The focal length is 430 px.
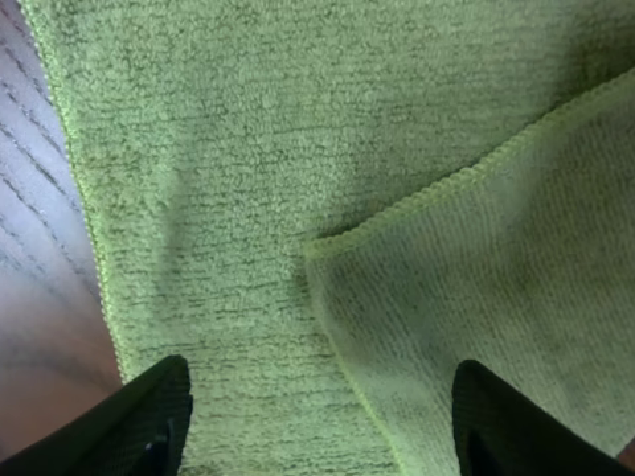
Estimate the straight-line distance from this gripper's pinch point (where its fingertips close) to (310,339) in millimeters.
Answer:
51

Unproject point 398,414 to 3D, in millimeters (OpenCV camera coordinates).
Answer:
(30, 64, 156)

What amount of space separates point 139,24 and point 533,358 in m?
0.164

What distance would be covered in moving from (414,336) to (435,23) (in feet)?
0.318

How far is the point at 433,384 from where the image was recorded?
0.502 feet

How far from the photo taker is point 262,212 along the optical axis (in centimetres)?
12.9

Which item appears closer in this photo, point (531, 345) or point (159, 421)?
point (159, 421)

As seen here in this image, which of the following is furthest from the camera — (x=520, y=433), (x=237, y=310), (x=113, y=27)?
(x=237, y=310)

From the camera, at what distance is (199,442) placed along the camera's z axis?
0.525ft

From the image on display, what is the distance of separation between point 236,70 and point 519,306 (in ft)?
0.389

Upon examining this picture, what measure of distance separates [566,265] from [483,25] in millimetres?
81

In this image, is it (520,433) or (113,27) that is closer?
(520,433)

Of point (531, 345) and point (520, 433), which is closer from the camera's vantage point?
point (520, 433)

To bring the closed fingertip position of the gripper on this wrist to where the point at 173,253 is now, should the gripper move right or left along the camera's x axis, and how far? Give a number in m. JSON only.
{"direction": "left", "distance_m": 0.044}

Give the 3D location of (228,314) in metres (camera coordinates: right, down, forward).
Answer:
(-0.029, 0.025, 0.140)

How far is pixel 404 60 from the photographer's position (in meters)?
0.118

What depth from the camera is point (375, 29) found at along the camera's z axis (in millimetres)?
115

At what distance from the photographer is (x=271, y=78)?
11.8cm

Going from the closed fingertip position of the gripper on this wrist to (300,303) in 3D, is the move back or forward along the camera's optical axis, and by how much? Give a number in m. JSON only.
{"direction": "forward", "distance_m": 0.046}

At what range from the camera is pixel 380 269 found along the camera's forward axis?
5.41 inches

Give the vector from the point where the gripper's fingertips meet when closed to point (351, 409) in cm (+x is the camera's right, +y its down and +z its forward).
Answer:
(1.2, 2.8, 6.1)

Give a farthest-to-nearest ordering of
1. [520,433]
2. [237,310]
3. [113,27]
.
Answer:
[237,310]
[113,27]
[520,433]

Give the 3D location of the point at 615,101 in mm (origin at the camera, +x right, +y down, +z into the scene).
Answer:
(89, -41, 126)

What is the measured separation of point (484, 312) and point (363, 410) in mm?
56

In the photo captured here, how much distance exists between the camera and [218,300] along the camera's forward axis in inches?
5.45

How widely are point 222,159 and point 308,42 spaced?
40 mm

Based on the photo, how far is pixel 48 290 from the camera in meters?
0.139
